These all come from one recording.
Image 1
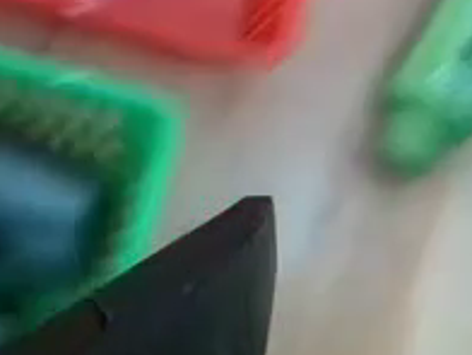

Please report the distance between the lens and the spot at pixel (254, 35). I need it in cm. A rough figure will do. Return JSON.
{"estimate_cm": 25}
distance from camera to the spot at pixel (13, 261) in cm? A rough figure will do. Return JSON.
{"estimate_cm": 22}
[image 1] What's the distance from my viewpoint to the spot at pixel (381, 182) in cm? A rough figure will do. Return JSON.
{"estimate_cm": 27}
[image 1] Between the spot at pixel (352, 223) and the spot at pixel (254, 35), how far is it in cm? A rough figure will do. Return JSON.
{"estimate_cm": 7}
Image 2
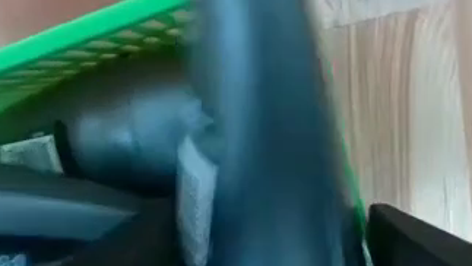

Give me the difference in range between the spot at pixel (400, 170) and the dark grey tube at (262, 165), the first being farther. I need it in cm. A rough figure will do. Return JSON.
{"estimate_cm": 9}
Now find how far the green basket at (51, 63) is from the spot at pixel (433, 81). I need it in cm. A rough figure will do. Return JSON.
{"estimate_cm": 12}
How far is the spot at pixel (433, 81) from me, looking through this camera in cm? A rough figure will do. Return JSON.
{"estimate_cm": 16}
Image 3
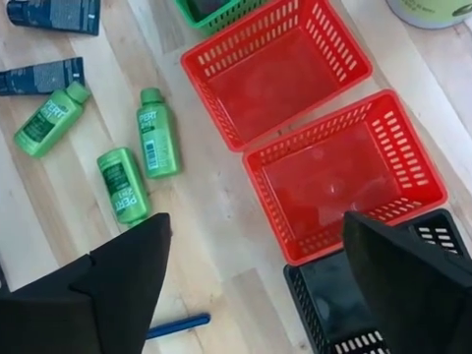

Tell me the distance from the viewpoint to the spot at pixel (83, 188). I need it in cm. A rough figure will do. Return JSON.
{"estimate_cm": 37}
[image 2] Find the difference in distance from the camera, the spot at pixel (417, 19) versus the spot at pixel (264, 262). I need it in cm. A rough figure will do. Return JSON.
{"estimate_cm": 7}
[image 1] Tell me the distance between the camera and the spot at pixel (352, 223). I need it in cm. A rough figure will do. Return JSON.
{"estimate_cm": 27}
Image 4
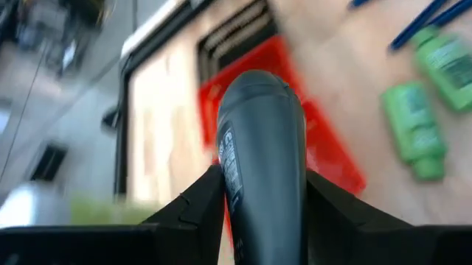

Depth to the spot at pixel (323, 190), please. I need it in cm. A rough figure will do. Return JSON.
{"estimate_cm": 8}
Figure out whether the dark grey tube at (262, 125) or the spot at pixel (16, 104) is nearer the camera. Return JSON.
{"estimate": "dark grey tube at (262, 125)"}
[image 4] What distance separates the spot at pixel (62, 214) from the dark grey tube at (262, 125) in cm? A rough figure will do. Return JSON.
{"estimate_cm": 23}
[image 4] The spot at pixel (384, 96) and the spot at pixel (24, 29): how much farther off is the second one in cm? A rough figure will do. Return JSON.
{"estimate_cm": 288}
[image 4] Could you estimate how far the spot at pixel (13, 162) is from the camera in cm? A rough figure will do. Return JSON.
{"estimate_cm": 322}
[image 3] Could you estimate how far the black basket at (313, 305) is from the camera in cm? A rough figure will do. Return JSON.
{"estimate_cm": 33}
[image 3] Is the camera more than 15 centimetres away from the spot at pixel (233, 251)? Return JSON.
{"estimate": true}
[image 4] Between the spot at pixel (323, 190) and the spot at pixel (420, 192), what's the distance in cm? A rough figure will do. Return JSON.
{"estimate_cm": 21}
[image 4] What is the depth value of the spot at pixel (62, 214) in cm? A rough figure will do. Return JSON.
{"estimate_cm": 22}
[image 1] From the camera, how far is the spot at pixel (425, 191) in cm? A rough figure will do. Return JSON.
{"estimate_cm": 27}
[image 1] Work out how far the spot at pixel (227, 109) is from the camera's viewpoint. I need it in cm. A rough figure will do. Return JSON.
{"estimate_cm": 27}
